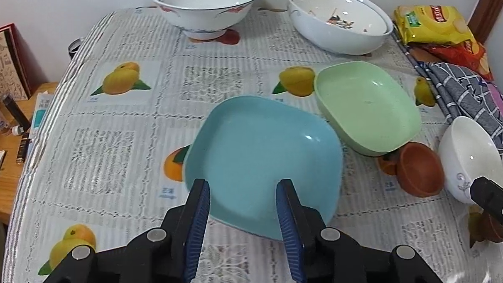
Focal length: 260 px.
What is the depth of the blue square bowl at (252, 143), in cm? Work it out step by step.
Physical size ≈ 14.5 cm
Edge pixels: (193, 142), (339, 193)
Apparent size = √((339 - 193)² + (193 - 142)²) = 155 px
Distance = focal length · physical size / apparent size = 260 · 14.5 / 155 = 24.3 cm
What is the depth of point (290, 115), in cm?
27.6
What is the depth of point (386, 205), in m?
0.243
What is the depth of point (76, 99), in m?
0.301
